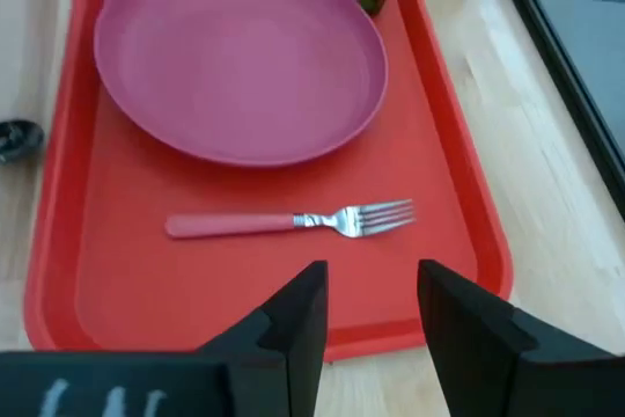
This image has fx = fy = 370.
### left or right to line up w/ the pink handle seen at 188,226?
Left, judging by the image.

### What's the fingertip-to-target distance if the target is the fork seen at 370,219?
The fingertips are 20.5 cm from the fork seen at 370,219.

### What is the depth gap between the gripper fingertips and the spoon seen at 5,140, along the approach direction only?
17.1 cm along the approach axis.

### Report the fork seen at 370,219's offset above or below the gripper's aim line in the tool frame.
The up/down offset of the fork seen at 370,219 from the tool axis, in gripper coordinates, is 6.3 cm down.

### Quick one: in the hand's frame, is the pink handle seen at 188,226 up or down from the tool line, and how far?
For the arm to point straight at the pink handle seen at 188,226, its up/down shift in the gripper frame is 5.6 cm down.

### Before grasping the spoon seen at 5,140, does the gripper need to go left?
yep

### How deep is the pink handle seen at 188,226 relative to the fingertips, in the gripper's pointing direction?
Close to 16.3 cm.

